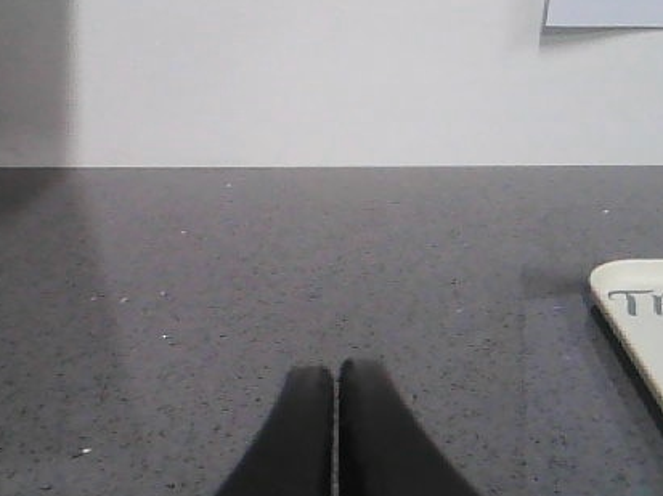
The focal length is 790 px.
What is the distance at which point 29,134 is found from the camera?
63.7 centimetres

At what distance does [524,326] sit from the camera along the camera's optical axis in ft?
1.341

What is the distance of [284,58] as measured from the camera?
2.021 ft

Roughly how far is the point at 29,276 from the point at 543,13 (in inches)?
16.39

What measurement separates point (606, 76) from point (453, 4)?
0.438ft

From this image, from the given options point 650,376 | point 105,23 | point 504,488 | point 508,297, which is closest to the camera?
point 504,488

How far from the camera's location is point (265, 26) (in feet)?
1.993

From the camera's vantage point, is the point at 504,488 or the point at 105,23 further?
the point at 105,23

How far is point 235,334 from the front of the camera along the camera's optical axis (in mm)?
401

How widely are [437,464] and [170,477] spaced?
9.28 inches

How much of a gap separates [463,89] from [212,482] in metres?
0.415

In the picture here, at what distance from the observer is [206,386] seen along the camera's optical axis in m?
0.359

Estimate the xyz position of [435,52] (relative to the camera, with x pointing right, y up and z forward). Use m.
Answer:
(0.082, 0.153, 0.615)

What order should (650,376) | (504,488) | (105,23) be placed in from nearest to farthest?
(504,488) → (650,376) → (105,23)

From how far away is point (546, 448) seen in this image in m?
0.318

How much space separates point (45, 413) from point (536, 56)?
1.476 ft

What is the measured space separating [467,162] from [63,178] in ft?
1.067

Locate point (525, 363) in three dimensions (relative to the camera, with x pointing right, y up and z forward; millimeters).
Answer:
(91, -54, 376)

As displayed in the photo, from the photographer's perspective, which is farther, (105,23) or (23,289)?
(105,23)

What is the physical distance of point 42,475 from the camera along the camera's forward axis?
1.002ft

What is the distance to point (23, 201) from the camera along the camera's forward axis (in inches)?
23.04

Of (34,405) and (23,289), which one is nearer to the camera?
(34,405)

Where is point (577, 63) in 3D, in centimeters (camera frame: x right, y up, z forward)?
(19.2, 14.4, 61.7)
